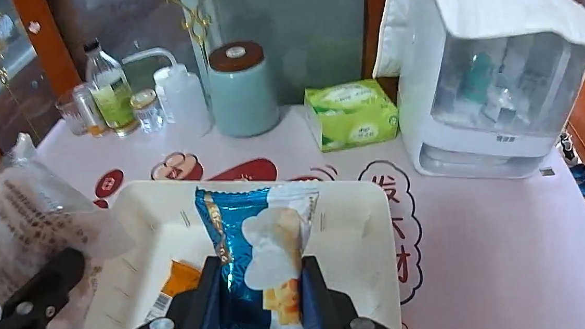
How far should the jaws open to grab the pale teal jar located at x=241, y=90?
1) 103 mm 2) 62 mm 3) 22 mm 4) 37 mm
1) 103 mm
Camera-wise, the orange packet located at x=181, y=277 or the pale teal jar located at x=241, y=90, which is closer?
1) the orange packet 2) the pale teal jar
1) the orange packet
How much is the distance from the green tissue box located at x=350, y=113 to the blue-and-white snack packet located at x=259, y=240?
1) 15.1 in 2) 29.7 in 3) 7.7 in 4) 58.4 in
1) 15.1 in
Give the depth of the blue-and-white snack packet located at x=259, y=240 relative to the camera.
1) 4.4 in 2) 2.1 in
1) 4.4 in
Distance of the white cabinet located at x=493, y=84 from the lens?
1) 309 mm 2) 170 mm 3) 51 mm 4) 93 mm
1) 309 mm
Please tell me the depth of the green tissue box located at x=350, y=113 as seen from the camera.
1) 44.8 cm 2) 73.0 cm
1) 44.8 cm
